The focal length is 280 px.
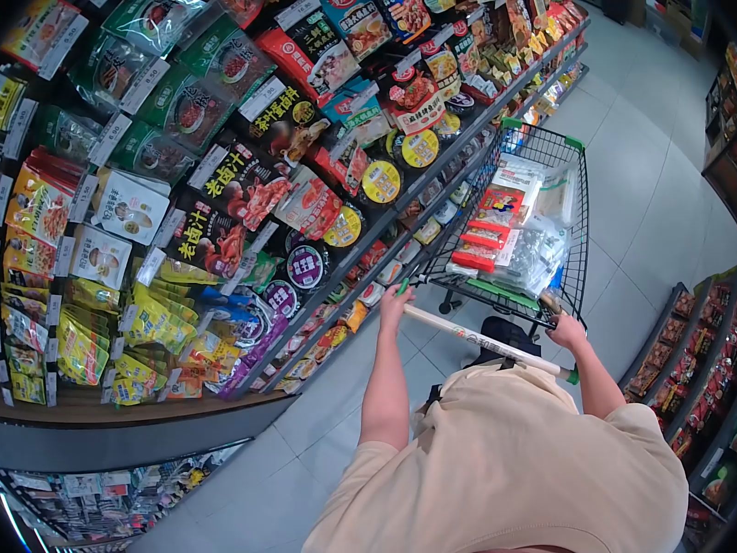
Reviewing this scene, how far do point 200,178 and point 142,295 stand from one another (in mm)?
384

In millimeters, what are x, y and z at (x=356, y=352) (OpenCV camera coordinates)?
(-71, 438, 1593)

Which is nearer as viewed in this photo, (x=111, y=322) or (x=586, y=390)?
(x=586, y=390)

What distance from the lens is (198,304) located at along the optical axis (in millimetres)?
788

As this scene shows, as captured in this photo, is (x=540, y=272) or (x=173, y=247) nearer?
(x=173, y=247)

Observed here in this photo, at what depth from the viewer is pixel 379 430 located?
1.493ft

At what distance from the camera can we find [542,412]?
284 mm

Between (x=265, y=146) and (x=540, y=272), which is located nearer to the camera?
(x=265, y=146)

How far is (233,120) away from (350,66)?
31.0 cm

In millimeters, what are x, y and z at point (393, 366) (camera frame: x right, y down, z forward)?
(53, 190, 580)

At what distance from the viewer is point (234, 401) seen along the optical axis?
125.4 centimetres

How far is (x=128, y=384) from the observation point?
2.255 ft

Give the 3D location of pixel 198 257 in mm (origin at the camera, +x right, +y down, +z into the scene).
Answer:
(-426, -46, 618)

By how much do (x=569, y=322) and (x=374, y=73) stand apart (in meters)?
0.870

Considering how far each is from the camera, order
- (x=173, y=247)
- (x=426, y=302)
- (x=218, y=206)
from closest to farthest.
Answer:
(x=173, y=247) < (x=218, y=206) < (x=426, y=302)

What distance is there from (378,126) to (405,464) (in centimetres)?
90.0

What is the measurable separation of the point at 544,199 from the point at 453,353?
37.29 inches

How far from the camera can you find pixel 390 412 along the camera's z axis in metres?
0.483

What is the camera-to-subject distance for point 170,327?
0.630 m

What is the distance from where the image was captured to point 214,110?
1.451 feet

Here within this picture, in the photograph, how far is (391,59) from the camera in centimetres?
65.9

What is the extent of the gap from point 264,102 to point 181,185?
11.74 inches

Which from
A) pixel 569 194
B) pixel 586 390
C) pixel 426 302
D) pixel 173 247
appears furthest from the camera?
pixel 426 302
